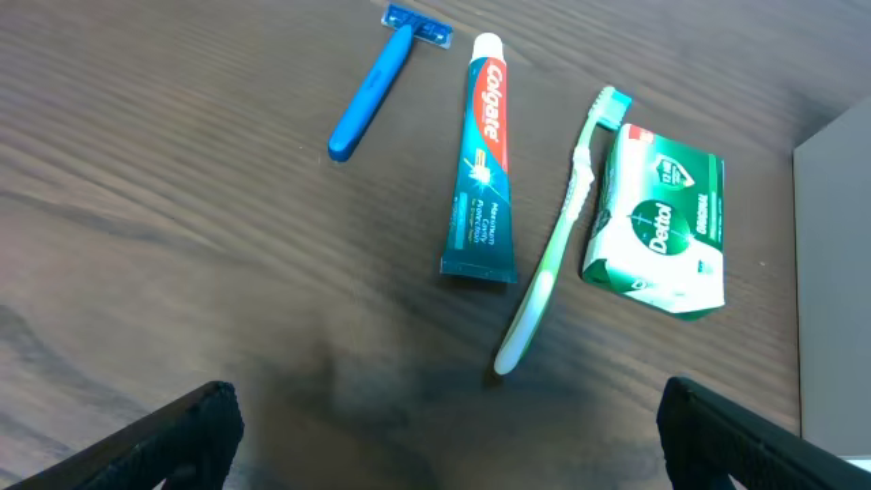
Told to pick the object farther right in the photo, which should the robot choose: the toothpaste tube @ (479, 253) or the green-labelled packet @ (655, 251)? the green-labelled packet
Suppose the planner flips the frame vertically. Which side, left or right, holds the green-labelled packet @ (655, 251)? right
